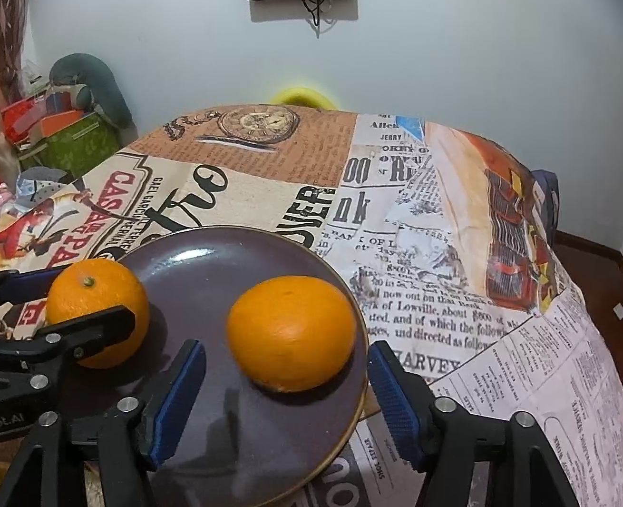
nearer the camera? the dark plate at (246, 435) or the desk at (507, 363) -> The dark plate is closer to the camera.
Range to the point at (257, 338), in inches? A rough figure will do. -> The camera is 5 inches from the point at (257, 338).
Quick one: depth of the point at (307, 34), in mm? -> About 908 millimetres.
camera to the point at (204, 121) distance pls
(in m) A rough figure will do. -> Estimated at 0.42 metres.
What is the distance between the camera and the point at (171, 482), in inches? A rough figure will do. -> It's roughly 4 inches from the lens.
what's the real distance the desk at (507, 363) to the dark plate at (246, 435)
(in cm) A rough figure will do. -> Roughly 17 centimetres.
